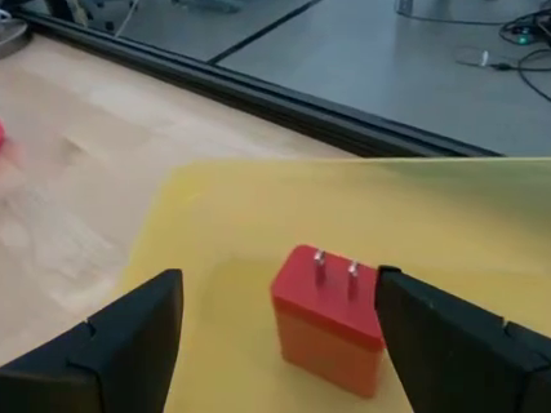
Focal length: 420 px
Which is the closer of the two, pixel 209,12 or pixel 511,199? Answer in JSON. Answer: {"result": "pixel 511,199"}
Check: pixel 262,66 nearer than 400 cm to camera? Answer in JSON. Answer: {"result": true}
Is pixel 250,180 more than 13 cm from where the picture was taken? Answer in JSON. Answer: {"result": true}
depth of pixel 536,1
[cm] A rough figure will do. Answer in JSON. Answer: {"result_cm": 239}
